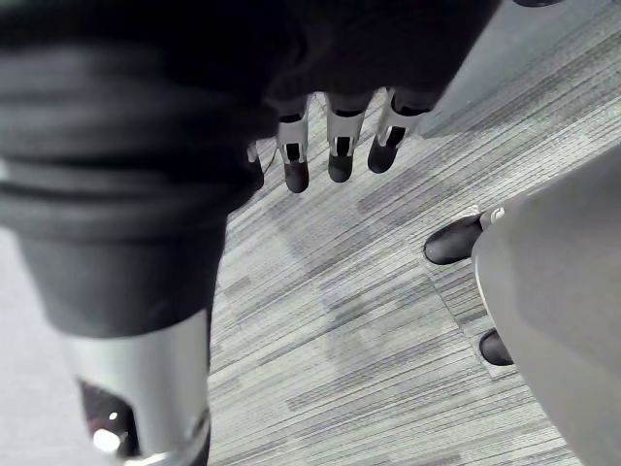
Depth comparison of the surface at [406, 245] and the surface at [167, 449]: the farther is the surface at [406, 245].
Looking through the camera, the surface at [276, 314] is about 29 inches away.
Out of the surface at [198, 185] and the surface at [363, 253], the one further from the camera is the surface at [363, 253].
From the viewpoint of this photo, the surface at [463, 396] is 23 inches away.
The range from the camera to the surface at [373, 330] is 25 inches.
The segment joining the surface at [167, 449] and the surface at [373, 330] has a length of 25 inches.
